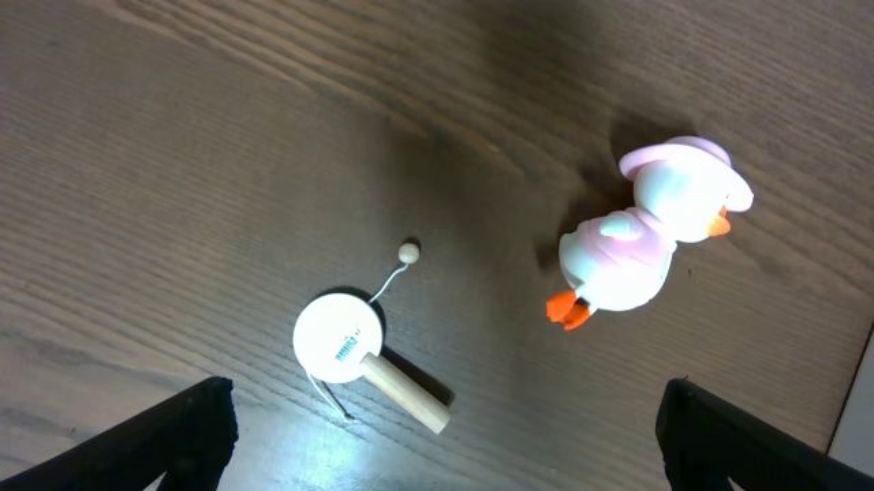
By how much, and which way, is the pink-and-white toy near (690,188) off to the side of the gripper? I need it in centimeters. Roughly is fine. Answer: right: 13 centimeters
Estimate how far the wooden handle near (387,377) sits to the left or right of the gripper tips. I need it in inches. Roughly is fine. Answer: left: 1 inch
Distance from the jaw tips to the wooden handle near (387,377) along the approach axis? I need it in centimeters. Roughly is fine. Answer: 12 centimeters
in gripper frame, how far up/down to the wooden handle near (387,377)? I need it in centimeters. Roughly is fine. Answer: down: 10 centimeters
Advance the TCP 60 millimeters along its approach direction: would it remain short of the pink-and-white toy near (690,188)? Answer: yes
